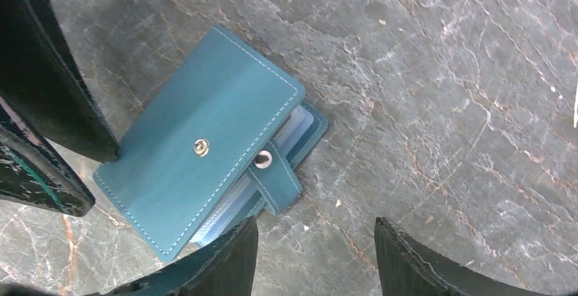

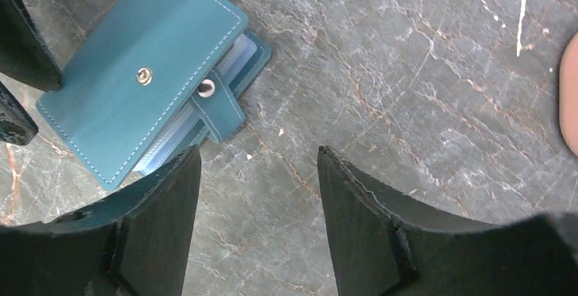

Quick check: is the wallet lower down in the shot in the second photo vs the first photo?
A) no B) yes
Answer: A) no
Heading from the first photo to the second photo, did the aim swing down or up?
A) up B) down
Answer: B) down
